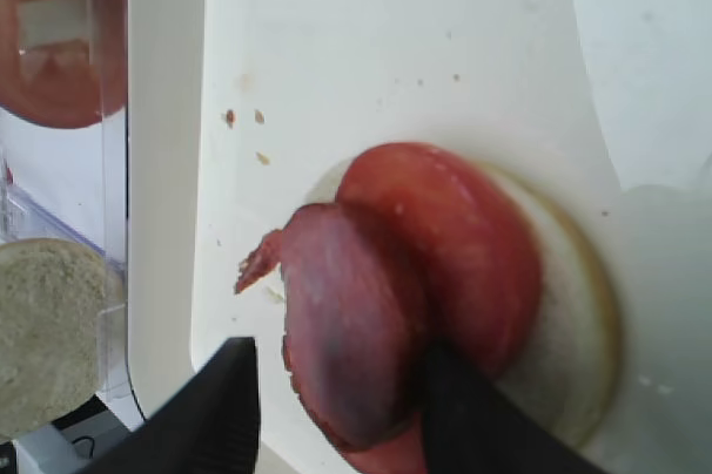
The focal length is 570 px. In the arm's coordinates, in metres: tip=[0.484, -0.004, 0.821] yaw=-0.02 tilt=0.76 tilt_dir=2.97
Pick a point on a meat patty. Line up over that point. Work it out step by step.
Meat patty: pixel (346, 326)
Going straight down, the gripper lands at: (349, 378)
Error right in the picture ≈ -0.001 m
Error up in the picture ≈ 0.011 m
Picture right, in the arm's axes = (cos(yaw), sin(yaw)) = (cos(-0.02), sin(-0.02)) = (1.000, -0.020)
Picture up, in the arm's axes = (-sin(yaw), cos(yaw)) = (0.020, 1.000)
Move = error right × picture right + error up × picture up = -0.001 × (1.000, -0.020) + 0.011 × (0.020, 1.000) = (-0.001, 0.011) m
New position = tip + move = (0.484, -0.004) + (-0.001, 0.011) = (0.483, 0.007) m
Length of the move = √((-0.001)² + 0.011²) = 0.011 m
Lined up before moving (within 0.02 m)? 0.011 < 0.02, so yes
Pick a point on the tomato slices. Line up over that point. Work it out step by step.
Tomato slices: pixel (474, 256)
Going straight down, the gripper lands at: (349, 378)
Error right in the picture ≈ 0.015 m
Error up in the picture ≈ 0.025 m
Picture right, in the arm's axes = (cos(yaw), sin(yaw)) = (cos(-0.02), sin(-0.02)) = (1.000, -0.020)
Picture up, in the arm's axes = (-sin(yaw), cos(yaw)) = (0.020, 1.000)
Move = error right × picture right + error up × picture up = 0.015 × (1.000, -0.020) + 0.025 × (0.020, 1.000) = (0.015, 0.025) m
New position = tip + move = (0.484, -0.004) + (0.015, 0.025) = (0.499, 0.021) m
Length of the move = √(0.015² + 0.025²) = 0.029 m
Lined up before moving (within 0.02 m)? 0.029 ≥ 0.02, so no
